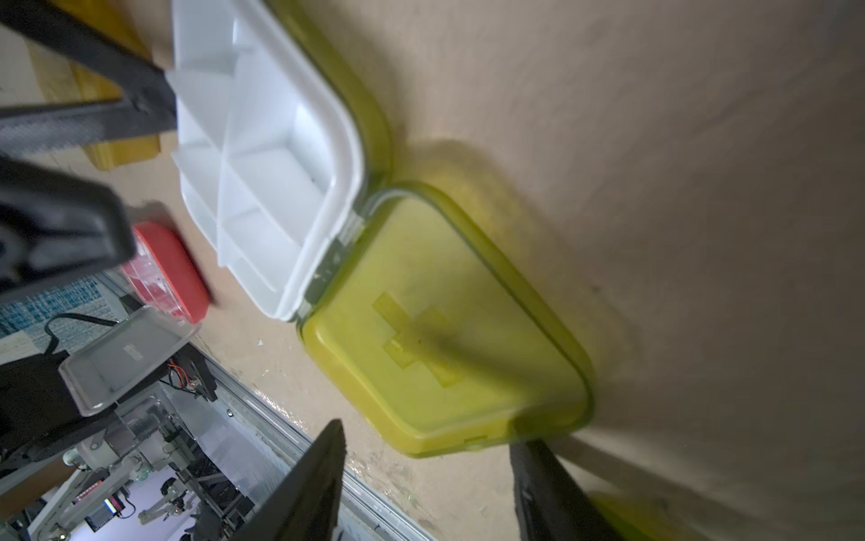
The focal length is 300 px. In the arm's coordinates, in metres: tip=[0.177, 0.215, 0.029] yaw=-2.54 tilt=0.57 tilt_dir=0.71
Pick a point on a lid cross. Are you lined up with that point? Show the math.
Lid cross: pixel (417, 345)
Where the gripper would land: (458, 394)
Error right in the image ≈ -0.012 m
Error up in the image ≈ 0.022 m
Image right, in the arm's axes = (cos(yaw), sin(yaw)) = (cos(-2.54), sin(-2.54)) = (-0.824, -0.566)
Image up, in the arm's axes = (-sin(yaw), cos(yaw)) = (0.566, -0.824)
Move = error right × image right + error up × image up = -0.012 × (-0.824, -0.566) + 0.022 × (0.566, -0.824) = (0.022, -0.011) m
Target = tip + move = (0.177, 0.215) + (0.022, -0.011) = (0.199, 0.204) m
Length of the move = √(0.022² + (-0.011)²) = 0.025 m
Lined up (within 0.02 m)? 0.025 ≥ 0.02, so no
